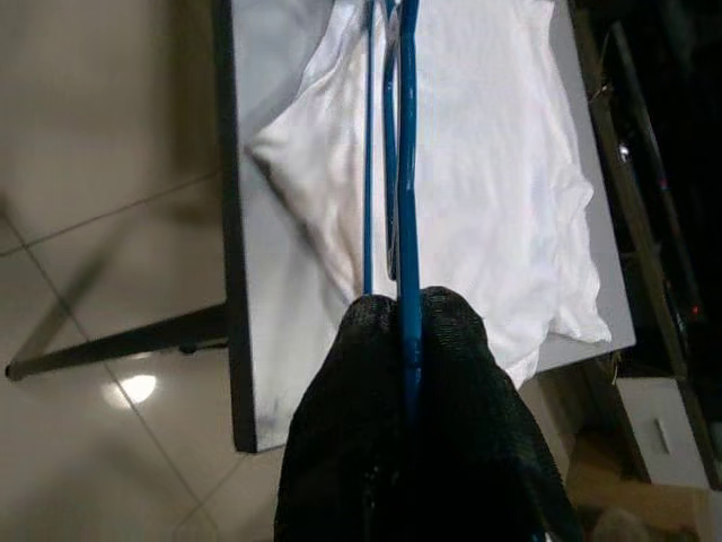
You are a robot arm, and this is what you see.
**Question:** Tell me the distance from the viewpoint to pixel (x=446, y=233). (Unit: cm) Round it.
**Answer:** About 33cm.

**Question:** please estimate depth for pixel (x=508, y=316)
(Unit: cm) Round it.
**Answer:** About 37cm.

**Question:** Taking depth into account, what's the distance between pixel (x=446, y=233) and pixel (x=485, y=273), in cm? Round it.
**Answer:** About 6cm.

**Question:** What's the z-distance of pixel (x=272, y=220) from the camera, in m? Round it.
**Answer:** About 0.22m.

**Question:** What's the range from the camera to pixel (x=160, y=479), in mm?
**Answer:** About 842mm.

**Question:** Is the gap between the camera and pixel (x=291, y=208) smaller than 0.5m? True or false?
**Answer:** True.

